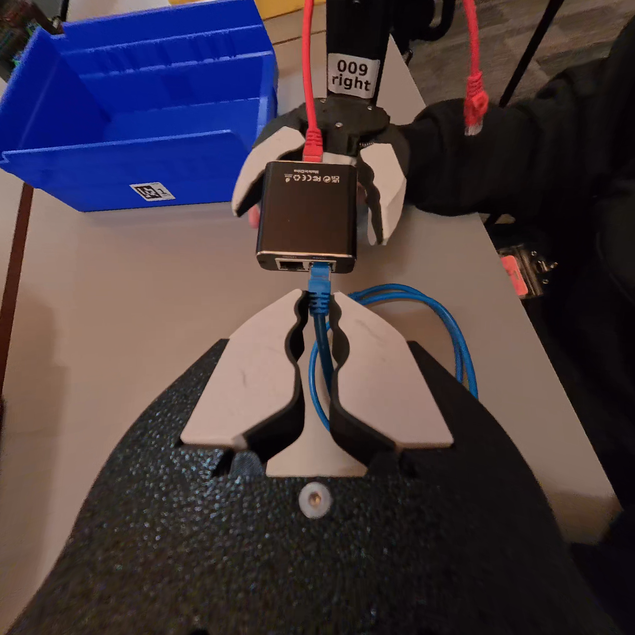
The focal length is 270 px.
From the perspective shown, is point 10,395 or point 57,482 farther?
point 10,395

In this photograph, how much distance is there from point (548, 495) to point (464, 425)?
0.255 m

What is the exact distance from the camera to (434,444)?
6.2cm

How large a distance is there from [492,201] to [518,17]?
2115 mm

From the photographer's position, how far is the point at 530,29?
1.419 meters

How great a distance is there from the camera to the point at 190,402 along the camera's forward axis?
71 mm

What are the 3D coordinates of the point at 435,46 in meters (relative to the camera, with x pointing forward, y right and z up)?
(1.445, 0.640, 1.469)

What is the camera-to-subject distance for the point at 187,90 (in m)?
0.392

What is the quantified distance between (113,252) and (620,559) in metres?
0.575

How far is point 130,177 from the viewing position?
305 millimetres

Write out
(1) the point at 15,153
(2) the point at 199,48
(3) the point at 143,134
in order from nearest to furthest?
(1) the point at 15,153 < (2) the point at 199,48 < (3) the point at 143,134

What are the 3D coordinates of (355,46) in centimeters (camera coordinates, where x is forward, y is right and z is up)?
(19.2, 2.8, 19.5)

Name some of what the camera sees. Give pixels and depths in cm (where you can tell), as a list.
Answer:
- red ethernet cord (309, 86)
- grey table (137, 309): 32.0 cm
- blue bin (137, 120): 41.4 cm
- blue ethernet cord (319, 299)
- black switch (307, 209): 14.2 cm

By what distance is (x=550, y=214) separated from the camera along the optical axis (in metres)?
0.310

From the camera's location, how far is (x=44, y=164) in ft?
0.929

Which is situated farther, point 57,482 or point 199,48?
point 199,48

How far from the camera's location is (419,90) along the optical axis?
1.361 m

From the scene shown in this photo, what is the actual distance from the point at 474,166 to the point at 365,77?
0.142 meters
